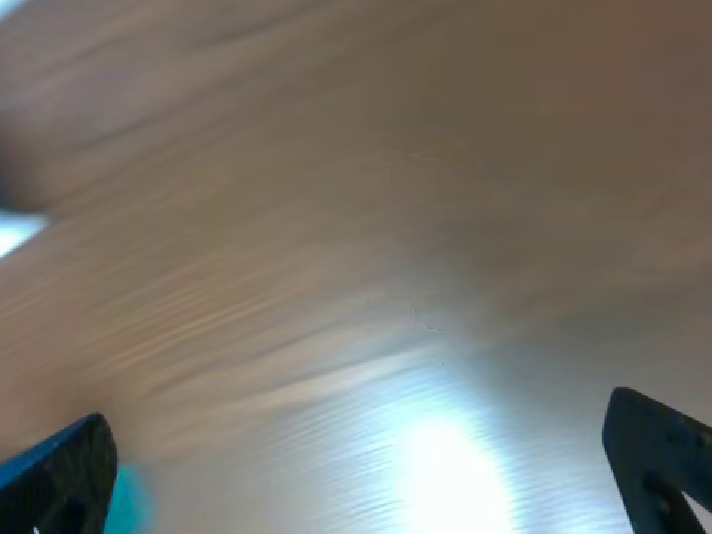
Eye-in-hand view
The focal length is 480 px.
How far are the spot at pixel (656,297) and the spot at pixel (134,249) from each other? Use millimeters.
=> It's about 345 millimeters.
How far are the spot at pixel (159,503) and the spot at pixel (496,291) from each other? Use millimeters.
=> It's about 316 millimeters.
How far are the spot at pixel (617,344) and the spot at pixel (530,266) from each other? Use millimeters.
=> It's about 71 millimeters.
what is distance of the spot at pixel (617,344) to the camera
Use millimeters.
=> Close to 295 millimeters.
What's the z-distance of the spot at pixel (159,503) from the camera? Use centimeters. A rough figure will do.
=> Looks like 39 centimeters.
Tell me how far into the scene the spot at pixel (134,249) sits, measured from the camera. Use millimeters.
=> Around 347 millimeters.
